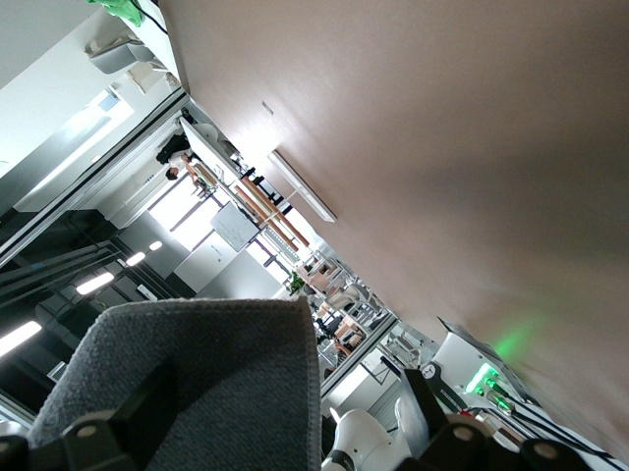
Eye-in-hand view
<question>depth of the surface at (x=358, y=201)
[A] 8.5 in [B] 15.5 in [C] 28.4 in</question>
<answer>[C]</answer>
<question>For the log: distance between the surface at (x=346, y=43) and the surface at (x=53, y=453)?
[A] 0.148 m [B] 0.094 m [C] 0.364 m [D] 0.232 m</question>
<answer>[C]</answer>
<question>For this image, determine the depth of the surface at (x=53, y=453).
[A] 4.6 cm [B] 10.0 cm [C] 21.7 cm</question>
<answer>[B]</answer>
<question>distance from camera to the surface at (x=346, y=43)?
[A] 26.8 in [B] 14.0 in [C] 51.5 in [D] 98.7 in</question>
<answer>[B]</answer>
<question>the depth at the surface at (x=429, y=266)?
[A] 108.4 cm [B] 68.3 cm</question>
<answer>[B]</answer>
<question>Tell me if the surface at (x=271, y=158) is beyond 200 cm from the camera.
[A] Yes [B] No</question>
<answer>[B]</answer>
